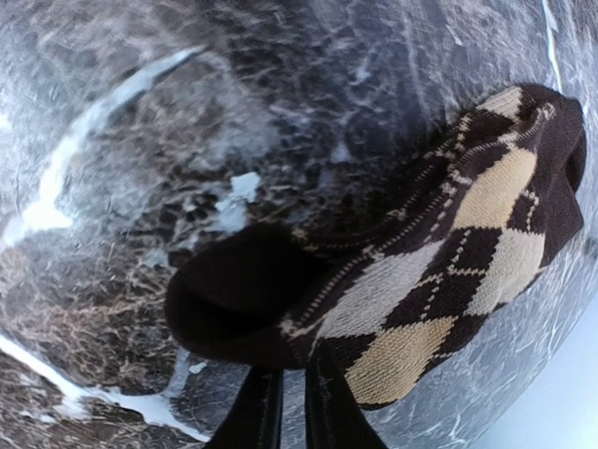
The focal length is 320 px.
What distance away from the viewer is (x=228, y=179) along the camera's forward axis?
0.069 metres

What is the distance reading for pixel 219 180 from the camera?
0.222ft

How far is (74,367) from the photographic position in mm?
69

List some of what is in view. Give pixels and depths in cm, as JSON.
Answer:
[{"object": "dark brown sock", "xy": [420, 299], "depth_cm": 9.2}]

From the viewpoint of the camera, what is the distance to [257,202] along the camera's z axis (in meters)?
0.073

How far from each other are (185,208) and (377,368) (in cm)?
7.5

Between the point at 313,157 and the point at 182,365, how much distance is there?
0.067 m

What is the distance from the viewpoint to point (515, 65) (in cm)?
9.2

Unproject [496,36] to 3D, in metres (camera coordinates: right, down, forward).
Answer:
(0.073, -0.067, 0.083)

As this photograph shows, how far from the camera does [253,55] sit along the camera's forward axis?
0.198 feet

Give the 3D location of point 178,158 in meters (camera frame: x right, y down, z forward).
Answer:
(-0.023, -0.014, 0.063)

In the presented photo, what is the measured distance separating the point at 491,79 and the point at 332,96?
0.066 m

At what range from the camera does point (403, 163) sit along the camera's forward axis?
0.086 meters

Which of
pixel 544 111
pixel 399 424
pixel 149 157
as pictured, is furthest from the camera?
pixel 399 424

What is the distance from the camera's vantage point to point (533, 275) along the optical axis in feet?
0.353

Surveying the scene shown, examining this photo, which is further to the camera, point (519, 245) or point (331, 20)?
point (519, 245)

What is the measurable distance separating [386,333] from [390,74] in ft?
0.241

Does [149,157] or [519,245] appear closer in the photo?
[149,157]
